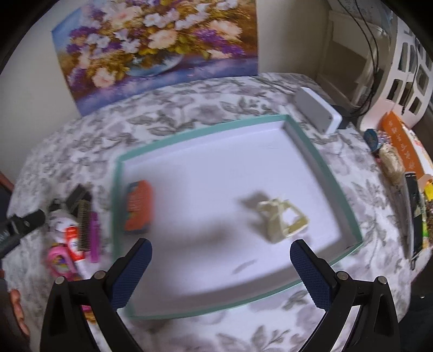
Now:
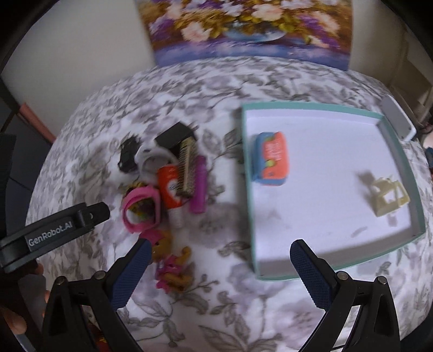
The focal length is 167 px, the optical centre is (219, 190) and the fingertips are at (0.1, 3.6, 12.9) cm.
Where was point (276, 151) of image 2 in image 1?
[137, 202]
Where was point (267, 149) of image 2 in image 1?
[130, 200]
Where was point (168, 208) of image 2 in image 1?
[75, 260]
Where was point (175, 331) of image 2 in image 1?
out of view
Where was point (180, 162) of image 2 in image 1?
[78, 222]
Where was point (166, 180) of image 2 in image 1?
[69, 239]
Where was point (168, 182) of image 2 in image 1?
[70, 240]
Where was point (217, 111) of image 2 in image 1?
[110, 164]
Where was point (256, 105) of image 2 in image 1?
[132, 153]
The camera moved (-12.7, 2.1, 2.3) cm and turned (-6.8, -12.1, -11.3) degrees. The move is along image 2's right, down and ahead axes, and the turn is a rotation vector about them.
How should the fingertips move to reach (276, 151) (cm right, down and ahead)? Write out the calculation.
Match in image 1: (137, 202)
Lens distortion: too large to triangulate
Estimated depth ≈ 18.5 cm
Right of the camera ≈ 6.7 cm
Down from the camera ≈ -4.6 cm
Offset = (right, down, depth) - fingertips = (6.7, -4.6, 18.5) - (0.1, 3.6, 12.9) = (6.6, -8.2, 5.6) cm
If I closed now, would that point be between the fingertips? no
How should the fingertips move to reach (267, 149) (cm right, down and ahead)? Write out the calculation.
Match in image 1: (130, 200)
Lens distortion: too large to triangulate
Estimated depth ≈ 19.0 cm
Right of the camera ≈ 5.8 cm
Down from the camera ≈ -5.0 cm
Offset = (right, down, depth) - fingertips = (5.8, -5.0, 19.0) - (0.1, 3.6, 12.9) = (5.7, -8.6, 6.1) cm
If I closed now, would that point be between the fingertips? no
